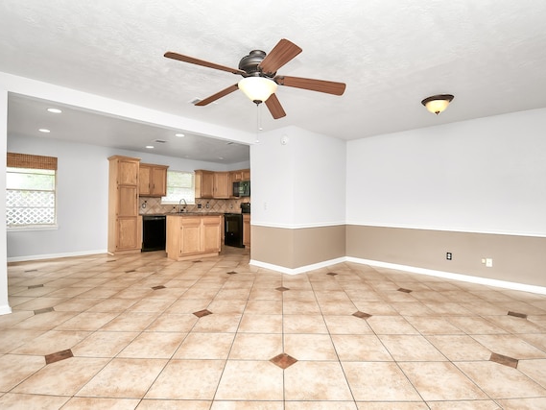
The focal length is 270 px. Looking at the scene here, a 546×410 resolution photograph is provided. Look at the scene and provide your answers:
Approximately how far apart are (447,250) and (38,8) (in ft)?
18.0

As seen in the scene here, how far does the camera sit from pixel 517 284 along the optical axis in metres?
3.69

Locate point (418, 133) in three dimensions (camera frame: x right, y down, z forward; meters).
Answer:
(2.55, -1.24, 4.64)

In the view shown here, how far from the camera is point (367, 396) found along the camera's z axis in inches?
63.7

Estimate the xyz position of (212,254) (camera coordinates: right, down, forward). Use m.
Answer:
(-1.34, 1.12, 6.10)

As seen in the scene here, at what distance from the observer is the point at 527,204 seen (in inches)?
144

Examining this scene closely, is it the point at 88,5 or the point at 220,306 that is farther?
the point at 220,306

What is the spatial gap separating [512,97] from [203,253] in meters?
5.71

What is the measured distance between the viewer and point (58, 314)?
2.86m

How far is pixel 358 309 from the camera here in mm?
2970

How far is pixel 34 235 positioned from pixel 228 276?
4.36 m

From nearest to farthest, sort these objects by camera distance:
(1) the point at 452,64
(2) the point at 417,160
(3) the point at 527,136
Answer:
(1) the point at 452,64 < (3) the point at 527,136 < (2) the point at 417,160

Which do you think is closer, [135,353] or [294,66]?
[135,353]

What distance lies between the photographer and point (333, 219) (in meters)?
5.25

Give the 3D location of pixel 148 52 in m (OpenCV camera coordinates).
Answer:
(-1.10, -1.35, 2.43)

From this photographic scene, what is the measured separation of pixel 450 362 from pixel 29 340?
3361mm

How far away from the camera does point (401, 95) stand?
128 inches

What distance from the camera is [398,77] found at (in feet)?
9.13

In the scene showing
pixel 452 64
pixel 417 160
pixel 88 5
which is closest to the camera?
pixel 88 5

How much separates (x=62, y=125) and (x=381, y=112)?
209 inches

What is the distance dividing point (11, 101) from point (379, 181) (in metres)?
5.80

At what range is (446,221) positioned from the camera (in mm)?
4361

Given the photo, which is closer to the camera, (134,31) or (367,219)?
(134,31)
